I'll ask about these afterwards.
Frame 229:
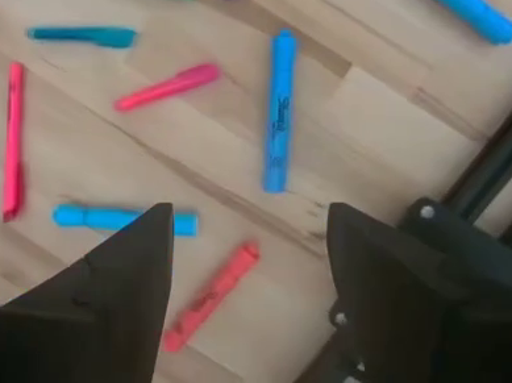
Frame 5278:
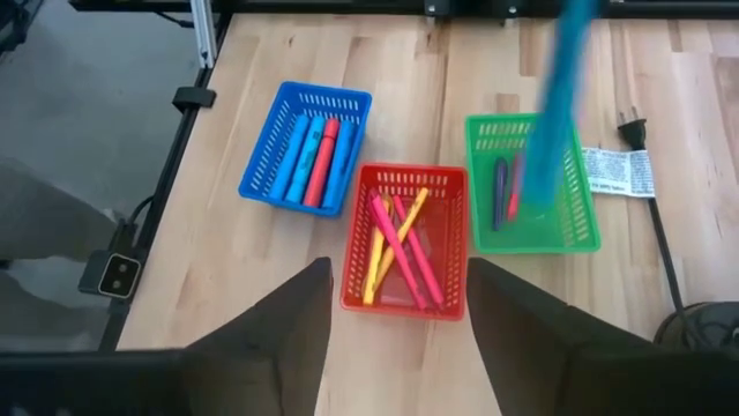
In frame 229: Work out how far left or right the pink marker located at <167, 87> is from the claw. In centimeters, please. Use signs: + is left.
+4.7

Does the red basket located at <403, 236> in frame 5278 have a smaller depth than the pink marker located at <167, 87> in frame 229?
no

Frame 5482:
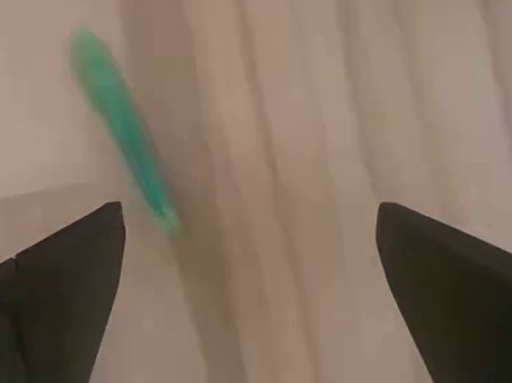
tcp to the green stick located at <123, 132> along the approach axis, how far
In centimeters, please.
7.0

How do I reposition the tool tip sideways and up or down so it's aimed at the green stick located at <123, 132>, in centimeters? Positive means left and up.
[+4.8, +0.1]

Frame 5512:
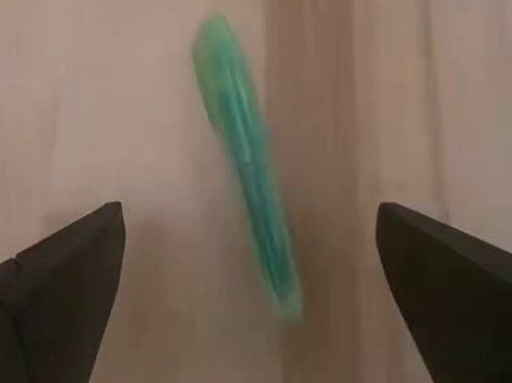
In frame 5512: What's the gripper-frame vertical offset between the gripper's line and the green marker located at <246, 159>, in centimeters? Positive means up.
+0.8

